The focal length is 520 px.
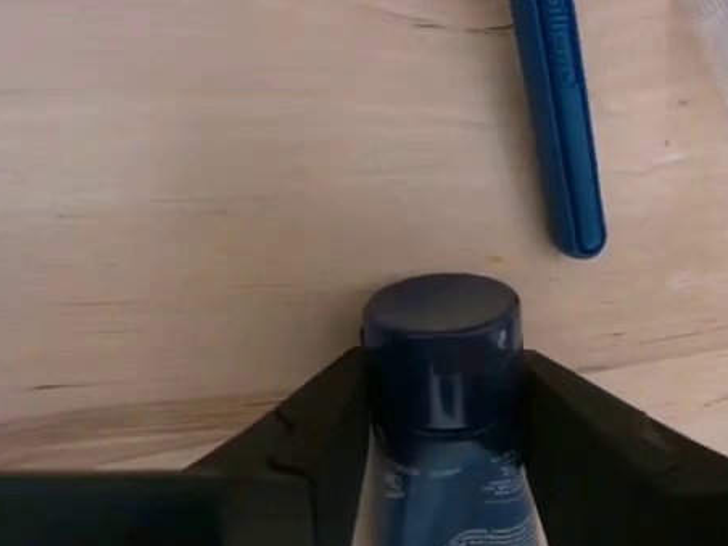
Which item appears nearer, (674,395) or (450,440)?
(450,440)

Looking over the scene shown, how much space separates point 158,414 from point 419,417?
51 millimetres

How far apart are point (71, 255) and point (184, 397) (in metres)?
0.032

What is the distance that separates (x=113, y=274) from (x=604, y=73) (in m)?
0.108

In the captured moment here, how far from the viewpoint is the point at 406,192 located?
105mm

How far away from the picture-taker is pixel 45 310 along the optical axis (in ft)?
0.308

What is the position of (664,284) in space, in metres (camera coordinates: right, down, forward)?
(0.075, 0.003, 0.125)

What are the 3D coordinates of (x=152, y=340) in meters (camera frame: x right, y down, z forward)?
(-0.039, 0.012, 0.099)

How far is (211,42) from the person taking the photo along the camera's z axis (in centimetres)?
9.3

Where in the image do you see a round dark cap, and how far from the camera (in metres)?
[440, 327], 0.082 metres

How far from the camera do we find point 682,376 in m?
0.131

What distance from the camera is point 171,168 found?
9.5 cm

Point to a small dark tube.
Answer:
(446,485)

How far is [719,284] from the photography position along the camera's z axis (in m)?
0.129

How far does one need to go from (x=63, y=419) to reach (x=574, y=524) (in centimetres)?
8.9

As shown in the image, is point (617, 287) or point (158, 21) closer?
point (158, 21)

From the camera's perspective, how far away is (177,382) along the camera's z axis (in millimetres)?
101

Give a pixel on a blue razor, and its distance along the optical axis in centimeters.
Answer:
[561, 116], 9.5 centimeters

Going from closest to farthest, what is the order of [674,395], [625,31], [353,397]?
[353,397]
[625,31]
[674,395]

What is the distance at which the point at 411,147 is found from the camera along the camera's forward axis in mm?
104
